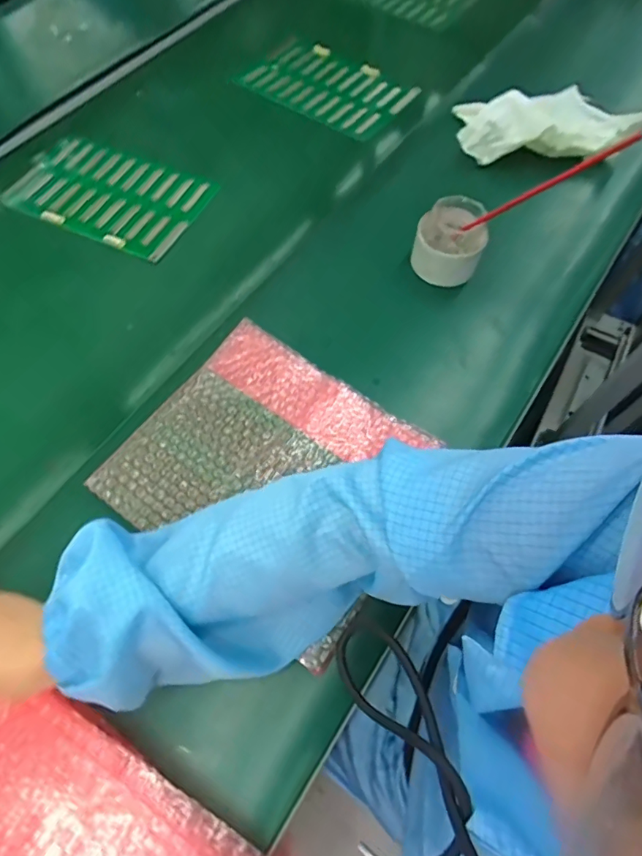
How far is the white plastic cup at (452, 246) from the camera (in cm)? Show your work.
Edge pixels: (450, 195), (450, 288)
True size ~ 11.5 cm
Size in the image = 288 - 195 = 93 px
Focal length ~ 470 px
Distance from the camera = focal length * true size / size in the image = 470 * 11.5 / 93 = 58.1 cm
